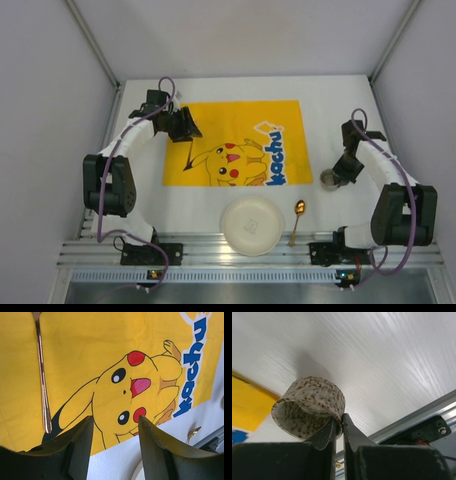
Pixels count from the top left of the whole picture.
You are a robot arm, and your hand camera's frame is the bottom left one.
camera range to the fork near (41, 371):
7.8in.
measured depth of the spot at pixel (7, 443):
8.1in.
distance between the fork near (41, 371) and the spot at pixel (7, 443):
4.2in.
the spot at pixel (34, 362) depth from viewpoint:
7.5in.
the spot at pixel (62, 340) compared to the spot at pixel (198, 348), nearer:
The spot at pixel (62, 340).
the spot at pixel (201, 443) z-depth:
22.6in.
